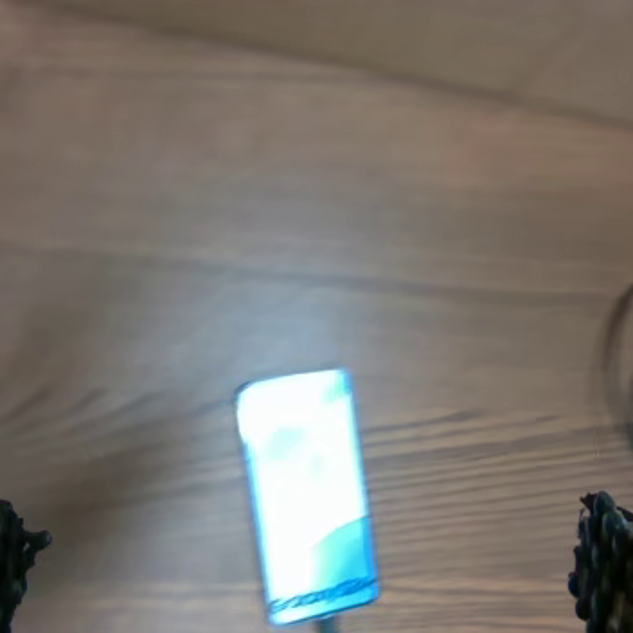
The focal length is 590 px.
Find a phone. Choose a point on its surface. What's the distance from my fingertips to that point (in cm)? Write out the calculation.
Where the fingertips would meet: pixel (301, 531), depth ≈ 9.5 cm
Phone: pixel (295, 407), depth ≈ 39.2 cm
Ahead = object depth − fingertip depth = 39.2 − 9.5 = 29.7 cm
Right of the fingertips ≈ -0.7 cm
Down from the fingertips ≈ 2.2 cm
Straight-line distance = √(ahead² + right² + down²) = √(29.7² + (-0.7)² + 2.2²) = 29.8 cm
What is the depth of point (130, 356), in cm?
37.8
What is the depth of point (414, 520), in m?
0.415
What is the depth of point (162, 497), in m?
0.373
